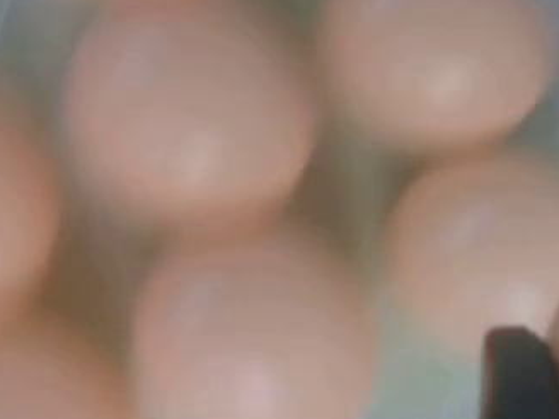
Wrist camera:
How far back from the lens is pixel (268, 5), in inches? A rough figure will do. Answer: Roughly 9 inches from the viewpoint.
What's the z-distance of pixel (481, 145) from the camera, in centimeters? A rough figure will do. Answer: The camera is 22 centimeters from pixel (481, 145).
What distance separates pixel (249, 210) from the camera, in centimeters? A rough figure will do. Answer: About 21 centimeters.
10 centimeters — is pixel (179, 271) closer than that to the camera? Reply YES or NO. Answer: NO
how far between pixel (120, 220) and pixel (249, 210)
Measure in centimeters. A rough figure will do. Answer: Best guess: 3 centimeters.
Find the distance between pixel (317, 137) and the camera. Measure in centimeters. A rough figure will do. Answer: It's roughly 22 centimeters from the lens.
